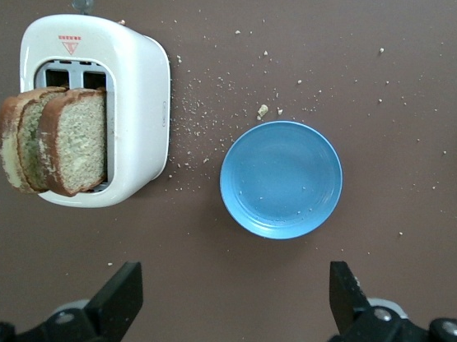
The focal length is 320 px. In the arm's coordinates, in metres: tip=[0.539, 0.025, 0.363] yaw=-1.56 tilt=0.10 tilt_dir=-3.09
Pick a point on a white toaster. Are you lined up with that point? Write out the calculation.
White toaster: pixel (74, 50)
Where the gripper would land: (249, 145)
Error right in the picture ≈ -0.185 m
Error up in the picture ≈ 0.135 m
Picture right, in the arm's axes = (cos(yaw), sin(yaw)) = (cos(-1.56), sin(-1.56)) = (0.011, -1.000)
Picture up, in the arm's axes = (-sin(yaw), cos(yaw)) = (1.000, 0.011)
Move = error right · picture right + error up · picture up = -0.185 · (0.011, -1.000) + 0.135 · (1.000, 0.011) = (0.133, 0.186) m
Target = tip + move = (0.539, 0.025) + (0.133, 0.186) = (0.672, 0.211) m
Length of the move = √(0.133² + 0.186²) = 0.229 m
Lined up (within 0.02 m)? 0.229 ≥ 0.02, so no
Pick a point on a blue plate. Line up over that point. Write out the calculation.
Blue plate: pixel (281, 177)
Where the gripper would land: (249, 145)
Error right in the picture ≈ 0.050 m
Error up in the picture ≈ -0.058 m
Picture right, in the arm's axes = (cos(yaw), sin(yaw)) = (cos(-1.56), sin(-1.56)) = (0.011, -1.000)
Picture up, in the arm's axes = (-sin(yaw), cos(yaw)) = (1.000, 0.011)
Move = error right · picture right + error up · picture up = 0.050 · (0.011, -1.000) + (-0.058) · (1.000, 0.011) = (-0.057, -0.051) m
Target = tip + move = (0.539, 0.025) + (-0.057, -0.051) = (0.482, -0.026) m
Length of the move = √((-0.057)² + (-0.051)²) = 0.076 m
Lined up to begin with (within 0.02 m)? 0.076 ≥ 0.02, so no
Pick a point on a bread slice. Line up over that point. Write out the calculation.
Bread slice: pixel (72, 124)
Where the gripper would land: (249, 145)
Error right in the picture ≈ -0.167 m
Error up in the picture ≈ 0.060 m
Picture right, in the arm's axes = (cos(yaw), sin(yaw)) = (cos(-1.56), sin(-1.56)) = (0.011, -1.000)
Picture up, in the arm's axes = (-sin(yaw), cos(yaw)) = (1.000, 0.011)
Move = error right · picture right + error up · picture up = -0.167 · (0.011, -1.000) + 0.060 · (1.000, 0.011) = (0.058, 0.168) m
Target = tip + move = (0.539, 0.025) + (0.058, 0.168) = (0.597, 0.193) m
Length of the move = √(0.058² + 0.168²) = 0.178 m
Lined up to begin with (within 0.02 m)? 0.178 ≥ 0.02, so no
